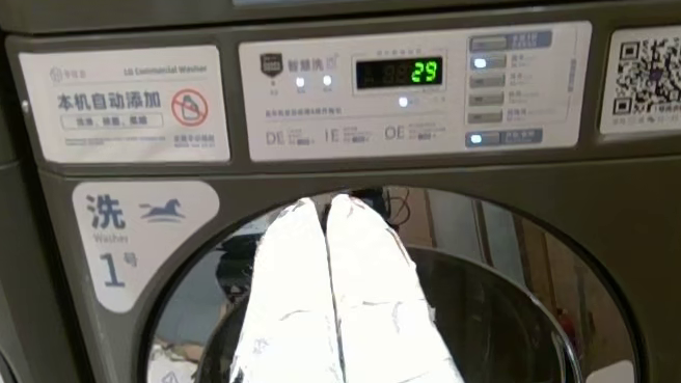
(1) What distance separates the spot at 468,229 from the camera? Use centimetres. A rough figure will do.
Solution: Approximately 64 centimetres.
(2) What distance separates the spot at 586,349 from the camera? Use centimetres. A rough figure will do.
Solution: Approximately 70 centimetres.
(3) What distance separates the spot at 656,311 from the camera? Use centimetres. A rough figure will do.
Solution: Approximately 69 centimetres.
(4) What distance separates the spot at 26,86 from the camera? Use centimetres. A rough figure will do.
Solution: Approximately 60 centimetres.
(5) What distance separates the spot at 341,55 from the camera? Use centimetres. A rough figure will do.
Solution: Approximately 56 centimetres.
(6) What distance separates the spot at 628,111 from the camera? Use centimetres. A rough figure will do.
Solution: Approximately 59 centimetres.
